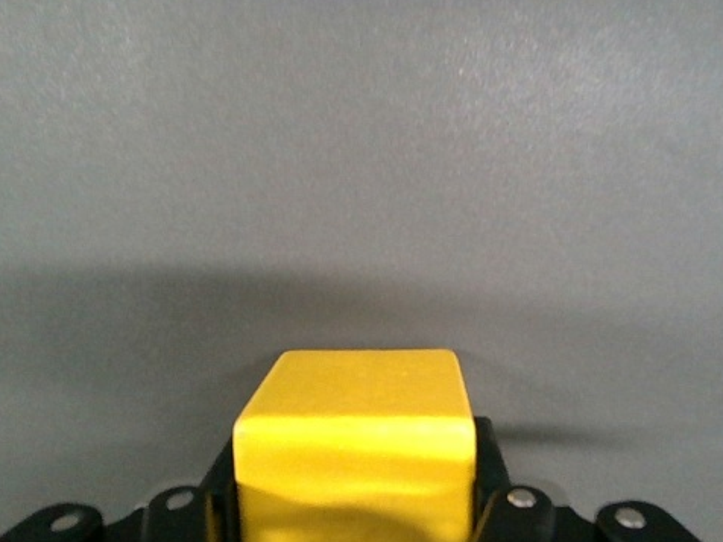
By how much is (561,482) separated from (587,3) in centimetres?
14.3

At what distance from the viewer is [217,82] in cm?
16.7

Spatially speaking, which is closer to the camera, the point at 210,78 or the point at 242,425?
the point at 242,425

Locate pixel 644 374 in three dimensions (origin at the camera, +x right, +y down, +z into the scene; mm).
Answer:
(86, 31, 174)

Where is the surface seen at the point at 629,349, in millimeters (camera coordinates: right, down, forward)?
(81, 24, 174)

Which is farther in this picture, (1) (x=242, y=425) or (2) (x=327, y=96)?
(2) (x=327, y=96)

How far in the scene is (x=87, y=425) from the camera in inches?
7.12

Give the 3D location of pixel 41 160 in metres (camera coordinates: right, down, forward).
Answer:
(-0.092, -0.032, 0.171)

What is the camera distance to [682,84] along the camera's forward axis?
0.163 meters

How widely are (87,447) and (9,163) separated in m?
0.086

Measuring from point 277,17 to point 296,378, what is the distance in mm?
100

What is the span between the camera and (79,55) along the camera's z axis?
167 millimetres

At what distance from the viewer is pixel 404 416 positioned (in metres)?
0.123

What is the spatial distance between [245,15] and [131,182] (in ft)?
0.190

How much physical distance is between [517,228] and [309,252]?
0.061m

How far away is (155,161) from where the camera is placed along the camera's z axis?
17.1cm

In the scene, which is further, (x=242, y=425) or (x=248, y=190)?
(x=248, y=190)

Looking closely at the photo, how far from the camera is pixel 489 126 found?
16.7 centimetres

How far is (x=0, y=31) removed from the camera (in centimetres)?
16.7

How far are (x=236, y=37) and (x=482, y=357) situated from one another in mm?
117

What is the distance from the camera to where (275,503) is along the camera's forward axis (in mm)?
124
